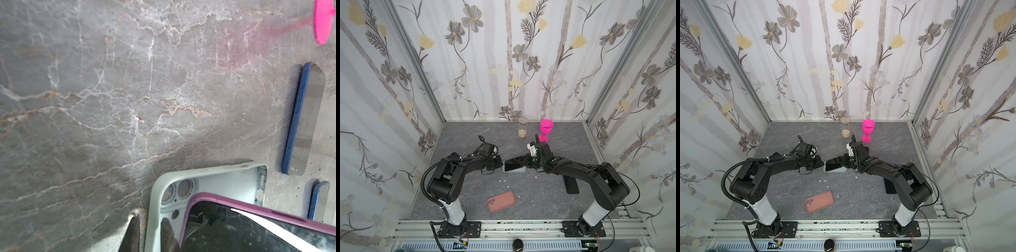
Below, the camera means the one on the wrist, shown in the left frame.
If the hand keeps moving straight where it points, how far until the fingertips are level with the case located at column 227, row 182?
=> 0.053 metres in the pointing direction.
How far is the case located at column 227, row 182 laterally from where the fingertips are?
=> 0.072 metres right to line up with the case located at column 227, row 182.
